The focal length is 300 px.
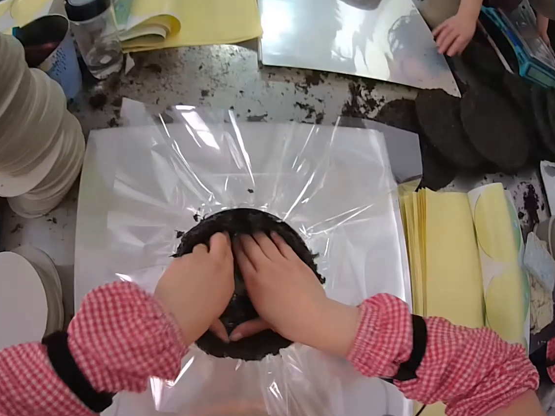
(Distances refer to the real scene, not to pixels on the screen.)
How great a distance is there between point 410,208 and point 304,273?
0.825ft

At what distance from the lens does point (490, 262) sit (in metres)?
0.493

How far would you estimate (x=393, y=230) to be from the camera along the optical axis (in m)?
0.467

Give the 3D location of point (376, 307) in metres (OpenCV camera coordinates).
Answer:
(0.105, 0.103, 0.290)

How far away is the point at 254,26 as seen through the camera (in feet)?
1.787

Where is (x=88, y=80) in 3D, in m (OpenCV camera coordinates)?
(-0.360, -0.251, 0.460)

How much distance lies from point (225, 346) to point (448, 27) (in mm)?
818

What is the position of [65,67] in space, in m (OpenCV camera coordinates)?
(-0.349, -0.238, 0.370)

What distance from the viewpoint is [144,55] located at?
1.619 feet

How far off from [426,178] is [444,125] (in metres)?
0.135

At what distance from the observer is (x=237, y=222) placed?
359mm

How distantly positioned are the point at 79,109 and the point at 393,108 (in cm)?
60.8

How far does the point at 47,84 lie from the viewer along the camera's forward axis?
28.3cm

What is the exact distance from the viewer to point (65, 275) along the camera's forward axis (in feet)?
1.194

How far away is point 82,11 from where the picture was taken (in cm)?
31.7

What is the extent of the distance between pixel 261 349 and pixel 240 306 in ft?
0.234

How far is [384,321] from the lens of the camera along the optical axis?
0.263 metres

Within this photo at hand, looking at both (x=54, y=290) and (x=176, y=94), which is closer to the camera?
(x=54, y=290)

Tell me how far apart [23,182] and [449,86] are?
85.8 centimetres
